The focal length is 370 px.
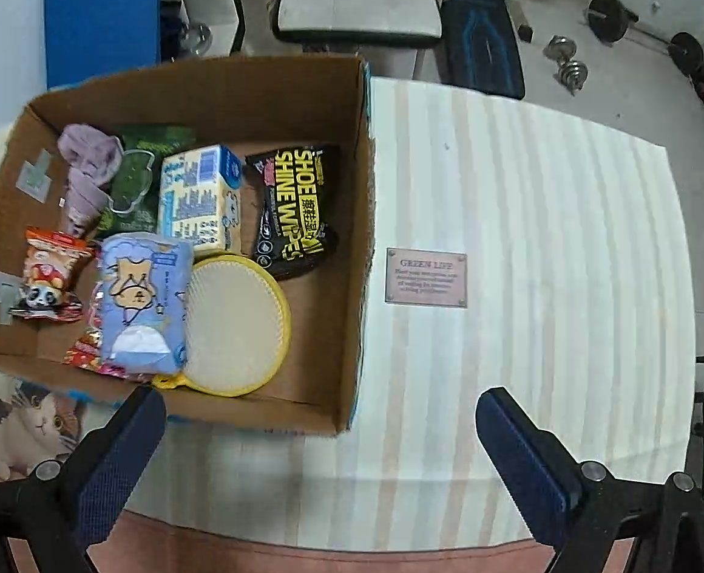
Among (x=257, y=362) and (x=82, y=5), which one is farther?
(x=82, y=5)

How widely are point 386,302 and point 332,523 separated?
20.5 cm

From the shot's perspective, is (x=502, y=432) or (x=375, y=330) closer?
(x=502, y=432)

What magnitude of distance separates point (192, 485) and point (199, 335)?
0.144 metres

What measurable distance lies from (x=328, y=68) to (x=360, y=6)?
2.435ft

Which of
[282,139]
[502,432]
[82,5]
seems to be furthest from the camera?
[82,5]

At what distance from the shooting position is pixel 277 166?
302 millimetres

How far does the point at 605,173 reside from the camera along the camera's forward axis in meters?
0.363

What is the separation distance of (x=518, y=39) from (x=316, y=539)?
170.7 centimetres

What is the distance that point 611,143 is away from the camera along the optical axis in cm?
37.3

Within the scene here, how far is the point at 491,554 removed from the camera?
0.287 meters

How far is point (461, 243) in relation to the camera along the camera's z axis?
332 mm

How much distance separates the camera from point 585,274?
338 millimetres

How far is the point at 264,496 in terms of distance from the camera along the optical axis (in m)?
0.283

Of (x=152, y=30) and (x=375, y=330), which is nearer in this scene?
(x=375, y=330)

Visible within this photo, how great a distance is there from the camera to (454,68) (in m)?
1.062

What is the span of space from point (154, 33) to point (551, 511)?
2.983ft

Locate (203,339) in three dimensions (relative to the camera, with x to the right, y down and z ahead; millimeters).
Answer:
(-116, 42, 273)

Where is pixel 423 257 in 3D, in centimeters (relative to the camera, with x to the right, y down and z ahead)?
(6.4, -2.6, 32.7)

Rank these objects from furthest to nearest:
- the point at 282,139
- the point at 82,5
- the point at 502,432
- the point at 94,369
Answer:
the point at 82,5 → the point at 282,139 → the point at 94,369 → the point at 502,432

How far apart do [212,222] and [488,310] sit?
0.250m

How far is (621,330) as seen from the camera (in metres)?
0.331

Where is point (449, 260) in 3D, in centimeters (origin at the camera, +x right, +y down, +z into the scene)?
(8.8, -2.3, 32.8)
